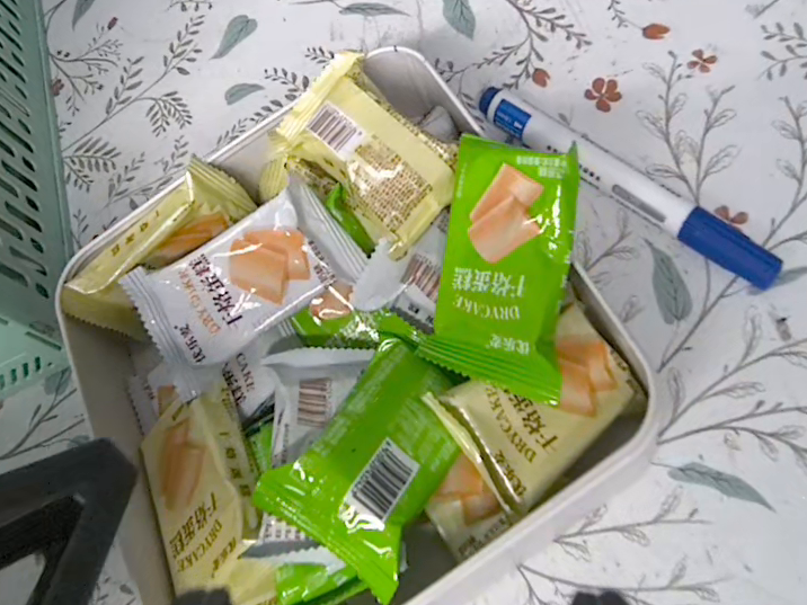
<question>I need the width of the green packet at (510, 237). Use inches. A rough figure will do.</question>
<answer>~2 inches</answer>
